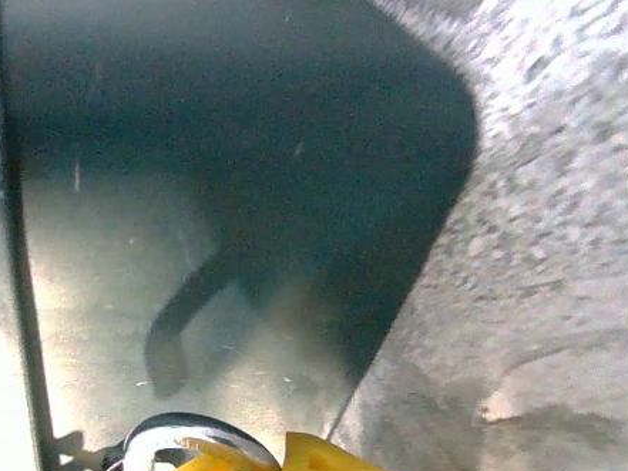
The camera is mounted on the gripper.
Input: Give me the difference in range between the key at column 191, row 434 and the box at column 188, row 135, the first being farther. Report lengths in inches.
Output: 0.9 inches
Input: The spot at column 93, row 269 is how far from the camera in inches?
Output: 2.5 inches
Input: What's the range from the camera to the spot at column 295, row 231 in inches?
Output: 2.9 inches
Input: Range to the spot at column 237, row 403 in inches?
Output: 3.8 inches
